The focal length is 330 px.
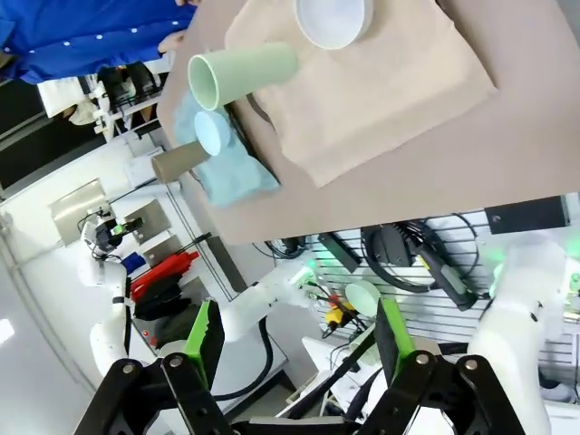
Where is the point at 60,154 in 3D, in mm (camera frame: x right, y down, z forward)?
(-2873, -855, 3260)

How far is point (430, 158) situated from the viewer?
1.370ft

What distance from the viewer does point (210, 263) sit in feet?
14.60

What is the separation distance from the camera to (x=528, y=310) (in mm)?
364

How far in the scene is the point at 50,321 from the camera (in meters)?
3.17

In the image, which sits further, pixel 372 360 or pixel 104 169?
pixel 104 169

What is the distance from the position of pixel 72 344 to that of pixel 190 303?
1.76 metres

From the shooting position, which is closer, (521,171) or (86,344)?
(521,171)

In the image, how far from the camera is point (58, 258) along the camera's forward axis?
3.26m

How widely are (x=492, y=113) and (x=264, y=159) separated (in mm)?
513

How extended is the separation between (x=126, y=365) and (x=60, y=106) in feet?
10.54

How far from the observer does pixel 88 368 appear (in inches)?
133.45

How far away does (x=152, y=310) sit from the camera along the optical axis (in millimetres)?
3937

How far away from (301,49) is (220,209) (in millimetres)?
707

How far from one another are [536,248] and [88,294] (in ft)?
14.10

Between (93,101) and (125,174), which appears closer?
(93,101)

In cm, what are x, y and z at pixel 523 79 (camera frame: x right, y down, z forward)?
(24.4, -15.5, 26.8)

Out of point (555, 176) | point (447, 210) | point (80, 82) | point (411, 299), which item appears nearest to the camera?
point (555, 176)

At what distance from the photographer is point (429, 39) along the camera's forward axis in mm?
315

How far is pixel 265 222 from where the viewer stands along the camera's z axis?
2.928 feet

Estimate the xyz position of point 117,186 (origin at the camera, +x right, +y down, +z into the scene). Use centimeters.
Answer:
(-221.1, -47.4, 368.5)

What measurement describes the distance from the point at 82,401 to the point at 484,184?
14.139 ft

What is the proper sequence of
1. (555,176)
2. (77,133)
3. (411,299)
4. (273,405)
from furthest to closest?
(273,405) > (77,133) > (411,299) > (555,176)
